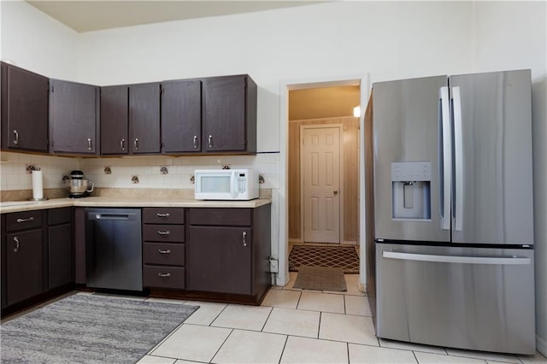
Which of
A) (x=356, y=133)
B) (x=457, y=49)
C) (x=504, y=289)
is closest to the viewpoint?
(x=504, y=289)

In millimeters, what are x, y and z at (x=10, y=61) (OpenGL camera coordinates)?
(-2615, 1195, -2699)

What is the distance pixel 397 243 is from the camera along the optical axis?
1.81 m

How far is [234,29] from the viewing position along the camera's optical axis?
9.93ft

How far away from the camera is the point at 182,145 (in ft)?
9.15

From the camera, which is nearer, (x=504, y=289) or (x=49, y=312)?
(x=504, y=289)

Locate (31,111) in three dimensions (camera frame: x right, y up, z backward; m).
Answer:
(-2.35, 0.68, -2.63)

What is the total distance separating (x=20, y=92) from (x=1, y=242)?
137 cm

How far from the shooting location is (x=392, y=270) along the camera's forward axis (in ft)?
5.94

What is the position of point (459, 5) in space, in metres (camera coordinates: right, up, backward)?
(1.77, 1.68, -2.58)

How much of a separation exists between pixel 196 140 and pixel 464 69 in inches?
106

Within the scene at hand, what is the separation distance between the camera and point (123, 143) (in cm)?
294

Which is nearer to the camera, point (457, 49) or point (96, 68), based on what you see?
point (457, 49)

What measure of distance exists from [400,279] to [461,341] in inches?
20.1

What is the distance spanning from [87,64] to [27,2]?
29.2 inches

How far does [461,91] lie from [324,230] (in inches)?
152

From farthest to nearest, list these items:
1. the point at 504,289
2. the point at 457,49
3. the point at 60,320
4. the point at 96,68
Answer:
the point at 96,68, the point at 457,49, the point at 60,320, the point at 504,289

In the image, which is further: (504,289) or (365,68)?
(365,68)

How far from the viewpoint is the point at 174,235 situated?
248cm

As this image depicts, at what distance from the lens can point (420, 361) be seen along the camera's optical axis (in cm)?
167

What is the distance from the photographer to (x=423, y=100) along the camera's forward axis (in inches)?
69.0

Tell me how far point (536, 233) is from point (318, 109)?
350 cm

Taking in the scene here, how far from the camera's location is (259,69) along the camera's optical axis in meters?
2.98
